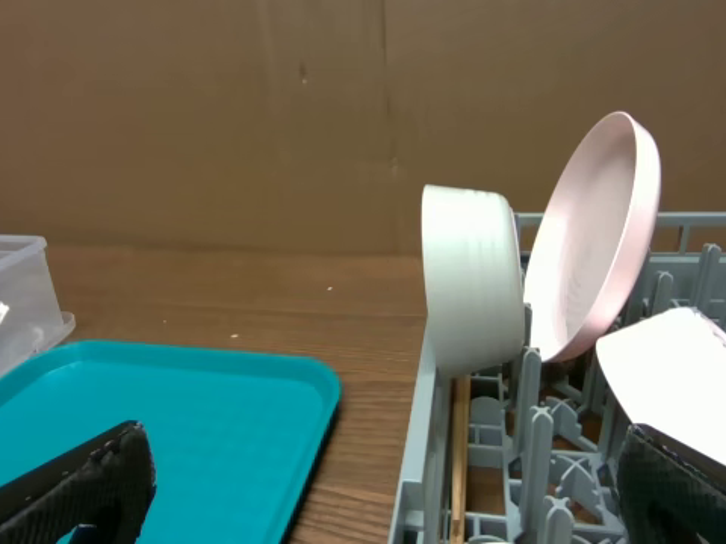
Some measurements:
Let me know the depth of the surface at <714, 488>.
That's 6.7 centimeters.
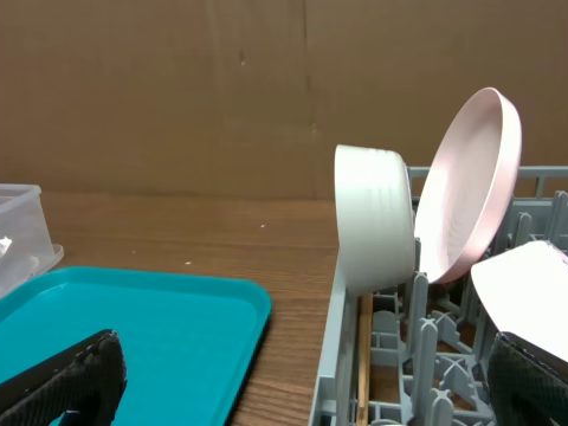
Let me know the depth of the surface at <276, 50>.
That's 55.7 centimeters.
